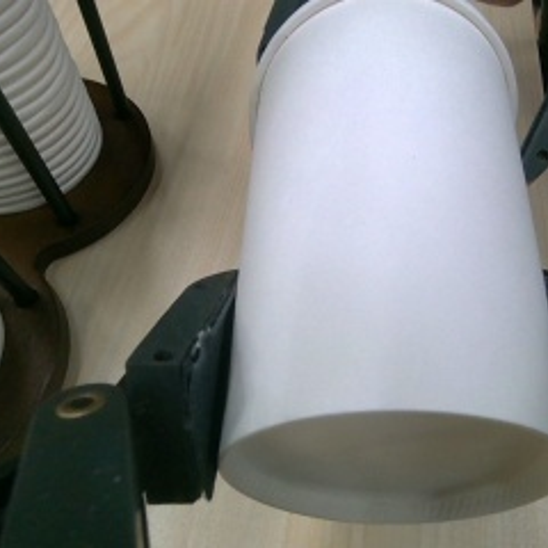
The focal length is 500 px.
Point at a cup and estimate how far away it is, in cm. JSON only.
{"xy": [391, 263], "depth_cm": 6.5}
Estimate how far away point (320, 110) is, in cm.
8.3
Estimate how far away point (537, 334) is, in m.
0.068
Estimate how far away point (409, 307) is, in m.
0.062
